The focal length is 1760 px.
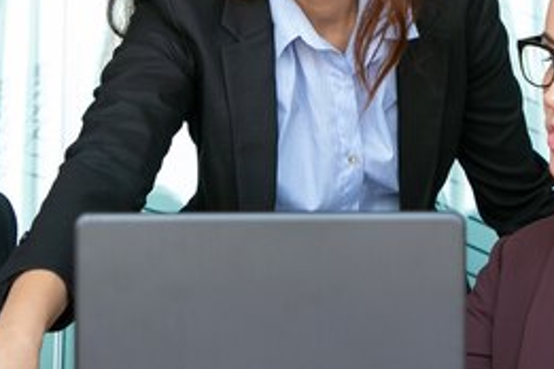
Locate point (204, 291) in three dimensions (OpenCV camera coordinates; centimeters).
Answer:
(-6, 9, 149)

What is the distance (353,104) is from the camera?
102 inches

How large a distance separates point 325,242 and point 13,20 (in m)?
3.38

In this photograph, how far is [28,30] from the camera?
4753mm

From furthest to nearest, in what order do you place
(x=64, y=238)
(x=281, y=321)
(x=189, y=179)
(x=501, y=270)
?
(x=189, y=179) → (x=501, y=270) → (x=64, y=238) → (x=281, y=321)

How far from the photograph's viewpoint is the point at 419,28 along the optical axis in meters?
2.58

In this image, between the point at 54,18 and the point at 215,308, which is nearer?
the point at 215,308

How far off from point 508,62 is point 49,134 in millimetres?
2186

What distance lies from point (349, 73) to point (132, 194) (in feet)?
1.74

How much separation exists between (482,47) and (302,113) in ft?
0.98

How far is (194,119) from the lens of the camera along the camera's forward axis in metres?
2.60

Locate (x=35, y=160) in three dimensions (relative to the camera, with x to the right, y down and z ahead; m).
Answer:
(-0.64, -0.07, 4.68)

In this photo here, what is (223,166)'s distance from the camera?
2.56m

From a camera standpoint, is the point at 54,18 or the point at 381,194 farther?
the point at 54,18

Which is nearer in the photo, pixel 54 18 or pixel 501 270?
pixel 501 270

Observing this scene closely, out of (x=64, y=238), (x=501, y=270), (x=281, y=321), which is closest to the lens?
(x=281, y=321)

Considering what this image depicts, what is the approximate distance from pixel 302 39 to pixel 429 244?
1092 millimetres

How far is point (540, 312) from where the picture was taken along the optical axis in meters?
2.28

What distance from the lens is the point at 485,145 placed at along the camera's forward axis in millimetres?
2750

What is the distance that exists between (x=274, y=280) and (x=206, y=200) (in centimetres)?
114

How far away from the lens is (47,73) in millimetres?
4738

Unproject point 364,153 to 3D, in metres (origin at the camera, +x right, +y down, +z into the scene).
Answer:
(0.13, -0.05, 2.61)

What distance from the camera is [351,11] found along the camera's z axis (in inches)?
102
